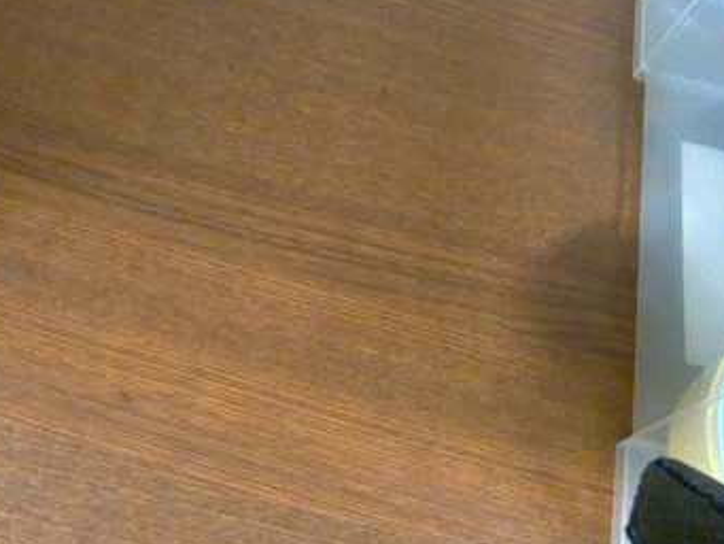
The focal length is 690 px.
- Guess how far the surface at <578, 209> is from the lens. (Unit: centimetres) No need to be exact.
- 36 cm.
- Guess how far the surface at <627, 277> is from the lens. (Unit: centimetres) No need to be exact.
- 35 cm.
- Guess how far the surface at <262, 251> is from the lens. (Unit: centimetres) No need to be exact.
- 33 cm.
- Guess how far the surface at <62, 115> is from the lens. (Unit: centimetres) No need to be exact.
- 33 cm.
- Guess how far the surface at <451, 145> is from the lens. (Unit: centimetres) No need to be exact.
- 36 cm.
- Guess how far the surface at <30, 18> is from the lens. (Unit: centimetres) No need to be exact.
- 35 cm.
